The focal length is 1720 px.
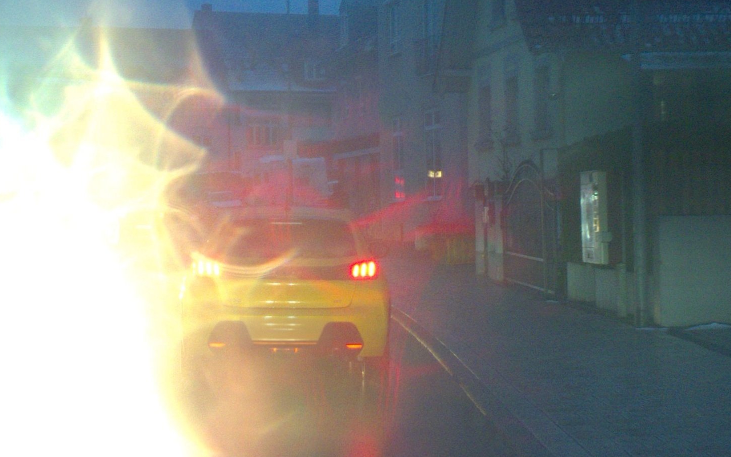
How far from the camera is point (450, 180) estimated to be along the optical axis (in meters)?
46.1

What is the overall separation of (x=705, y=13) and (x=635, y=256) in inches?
501

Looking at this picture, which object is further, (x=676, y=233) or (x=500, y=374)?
(x=676, y=233)

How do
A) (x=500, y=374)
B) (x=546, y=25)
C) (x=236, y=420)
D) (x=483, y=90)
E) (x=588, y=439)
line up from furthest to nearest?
(x=483, y=90)
(x=546, y=25)
(x=500, y=374)
(x=236, y=420)
(x=588, y=439)

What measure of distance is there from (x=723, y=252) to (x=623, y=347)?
8.02 feet

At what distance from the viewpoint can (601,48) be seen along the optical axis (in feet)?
96.6

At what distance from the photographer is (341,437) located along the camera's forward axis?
42.6 feet

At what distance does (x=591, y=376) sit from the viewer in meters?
14.3

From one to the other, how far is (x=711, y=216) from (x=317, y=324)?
6.64 m

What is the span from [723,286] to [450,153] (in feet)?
92.0

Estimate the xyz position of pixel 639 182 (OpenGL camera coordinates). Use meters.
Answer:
(2.97, 0.50, -18.72)

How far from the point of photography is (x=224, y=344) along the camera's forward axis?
13.0 m

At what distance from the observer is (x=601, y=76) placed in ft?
97.4

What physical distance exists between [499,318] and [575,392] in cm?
719

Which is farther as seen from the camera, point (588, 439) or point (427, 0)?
point (427, 0)

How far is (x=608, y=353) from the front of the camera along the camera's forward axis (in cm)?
1600

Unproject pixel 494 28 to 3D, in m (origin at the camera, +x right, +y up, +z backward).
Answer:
(2.70, 4.15, -35.99)

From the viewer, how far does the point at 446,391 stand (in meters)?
13.2

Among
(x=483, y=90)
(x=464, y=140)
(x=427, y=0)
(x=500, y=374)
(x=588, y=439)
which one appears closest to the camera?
(x=588, y=439)

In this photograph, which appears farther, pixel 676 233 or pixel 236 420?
pixel 676 233

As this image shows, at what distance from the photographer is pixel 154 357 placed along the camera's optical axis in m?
13.0

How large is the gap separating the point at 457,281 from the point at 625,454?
18071 mm

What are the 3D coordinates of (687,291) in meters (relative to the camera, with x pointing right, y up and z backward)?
(3.38, -0.66, -18.16)
